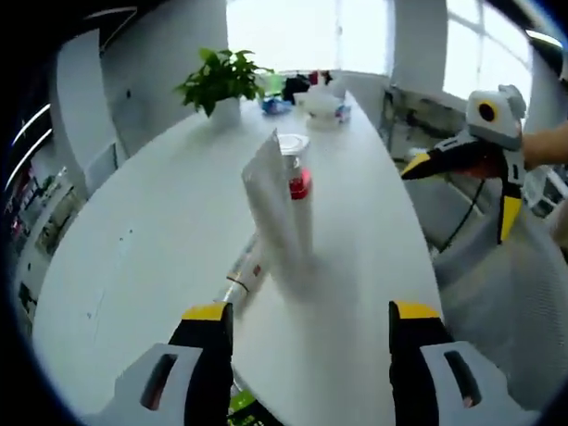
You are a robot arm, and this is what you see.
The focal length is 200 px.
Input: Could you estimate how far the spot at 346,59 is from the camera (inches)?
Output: 58.3 inches
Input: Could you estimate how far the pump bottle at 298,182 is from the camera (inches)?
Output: 6.9 inches
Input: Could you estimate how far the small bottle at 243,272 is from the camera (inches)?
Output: 9.1 inches
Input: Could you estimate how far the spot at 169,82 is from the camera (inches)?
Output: 68.6 inches
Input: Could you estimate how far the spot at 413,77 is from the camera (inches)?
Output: 52.6 inches
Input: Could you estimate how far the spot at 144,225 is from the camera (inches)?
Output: 14.4 inches
